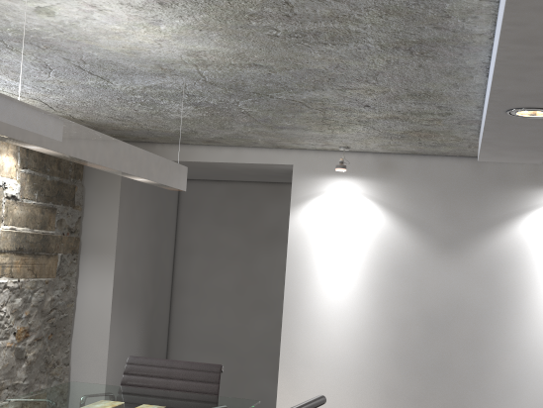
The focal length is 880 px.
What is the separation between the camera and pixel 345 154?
6.22 meters

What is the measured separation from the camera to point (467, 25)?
288cm

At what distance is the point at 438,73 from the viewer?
361cm

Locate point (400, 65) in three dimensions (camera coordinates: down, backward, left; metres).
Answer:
(-0.55, -3.52, -0.52)

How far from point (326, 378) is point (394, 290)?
78cm

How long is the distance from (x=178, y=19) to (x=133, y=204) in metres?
3.86

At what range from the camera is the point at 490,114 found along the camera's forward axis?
367cm

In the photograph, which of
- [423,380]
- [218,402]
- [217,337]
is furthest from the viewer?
[217,337]

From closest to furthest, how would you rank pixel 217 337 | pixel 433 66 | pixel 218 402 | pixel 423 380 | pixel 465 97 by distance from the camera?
pixel 433 66 < pixel 218 402 < pixel 465 97 < pixel 423 380 < pixel 217 337

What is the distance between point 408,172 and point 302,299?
117 centimetres

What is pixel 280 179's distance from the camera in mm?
7450

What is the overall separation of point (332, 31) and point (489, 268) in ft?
10.8

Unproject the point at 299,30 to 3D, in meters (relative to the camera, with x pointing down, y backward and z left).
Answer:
(-0.61, -3.11, -0.10)

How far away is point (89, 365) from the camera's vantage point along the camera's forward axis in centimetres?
650

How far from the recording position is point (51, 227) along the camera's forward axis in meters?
6.12

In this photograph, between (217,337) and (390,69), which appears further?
(217,337)

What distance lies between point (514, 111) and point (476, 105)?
69 centimetres

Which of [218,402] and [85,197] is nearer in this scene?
[218,402]

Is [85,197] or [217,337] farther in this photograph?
[217,337]

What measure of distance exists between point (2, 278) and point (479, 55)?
11.3 feet

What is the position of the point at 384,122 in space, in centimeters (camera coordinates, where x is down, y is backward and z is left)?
(-45, -488, -63)

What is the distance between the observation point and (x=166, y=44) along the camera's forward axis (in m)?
3.46

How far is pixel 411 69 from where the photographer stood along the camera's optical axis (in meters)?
3.58
